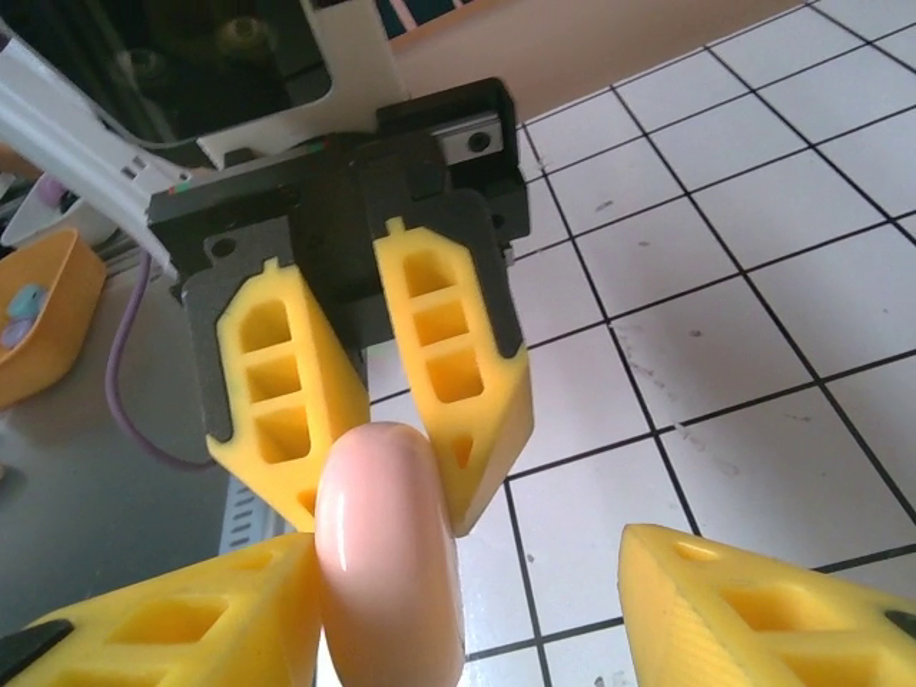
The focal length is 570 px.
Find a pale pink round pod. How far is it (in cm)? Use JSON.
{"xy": [392, 621], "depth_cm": 8.1}
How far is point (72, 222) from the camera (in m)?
0.80
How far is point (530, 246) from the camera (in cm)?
49.9
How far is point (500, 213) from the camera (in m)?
0.16
